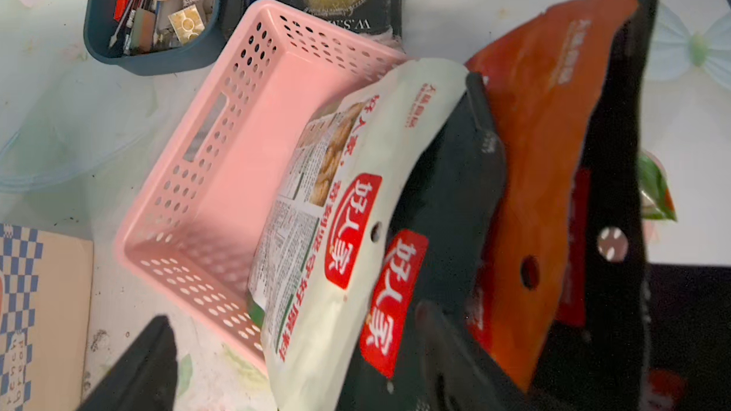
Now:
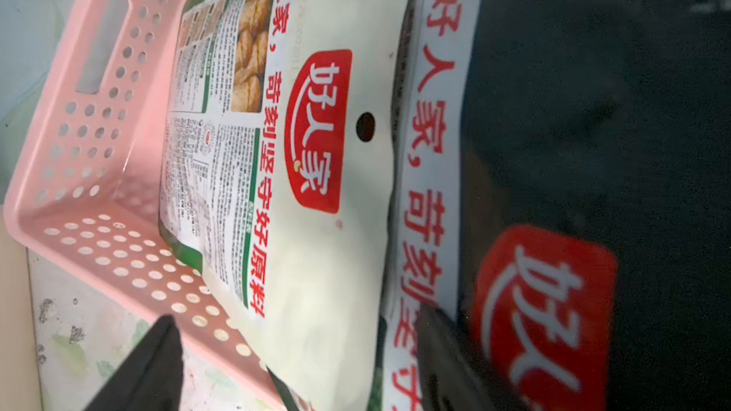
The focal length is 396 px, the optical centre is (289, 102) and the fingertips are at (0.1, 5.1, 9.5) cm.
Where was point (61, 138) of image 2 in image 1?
[164, 191]
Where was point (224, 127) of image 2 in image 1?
[301, 212]
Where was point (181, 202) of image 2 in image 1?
[261, 266]
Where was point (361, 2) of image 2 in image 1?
[396, 147]
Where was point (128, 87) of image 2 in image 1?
[210, 161]
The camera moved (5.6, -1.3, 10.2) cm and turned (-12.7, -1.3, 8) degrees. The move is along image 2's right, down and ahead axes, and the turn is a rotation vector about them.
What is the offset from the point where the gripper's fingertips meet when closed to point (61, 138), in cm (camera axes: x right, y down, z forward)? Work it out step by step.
In image 1: (164, 191)
Lens distortion: small
Corrected for the turn = (164, 191) rotated by (12.7, 1.3, -8) degrees = (184, 117)
Disparity in x = 184 - 61 = 123 px
Pixels from centre = 184 - 289 = -105 px
Depth = (focal length × move right - pixels from centre × move ahead) / disparity = (396 × 5.6 - (-105) × 10.2) / 123 = (2217.6 - (-1071)) / 123 = 3288.6 / 123 = 26.7 cm
Right of the camera ≈ -15.4 cm
Down from the camera ≈ 2.2 cm
From the fingertips = (right, down, depth) - fingertips = (-15.4, 2.2, 26.7) - (0.1, 5.1, 9.5) = (-15.5, -2.9, 17.2) cm
Would the fingertips close on that exact spot? no
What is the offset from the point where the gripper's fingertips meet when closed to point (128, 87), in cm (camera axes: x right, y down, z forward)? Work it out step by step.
In image 1: (210, 161)
Lens distortion: small
Corrected for the turn = (210, 161) rotated by (12.7, 1.3, -8) degrees = (223, 83)
Disparity in x = 223 - 128 = 95 px
Pixels from centre = 223 - 289 = -66 px
Depth = (focal length × move right - pixels from centre × move ahead) / disparity = (396 × 5.6 - (-66) × 10.2) / 95 = (2217.6 - (-673.2)) / 95 = 2890.8 / 95 = 30.4 cm
Right of the camera = (x - centre x) × depth / focal length = (128 - 289) × 30.4 / 396 = -12.4 cm
Down from the camera = (y - centre y) × depth / focal length = (87 - 102) × 30.4 / 396 = -1.2 cm
From the fingertips = (right, down, depth) - fingertips = (-12.4, -1.2, 30.4) - (0.1, 5.1, 9.5) = (-12.5, -6.3, 20.9) cm
Would the fingertips close on that exact spot? no
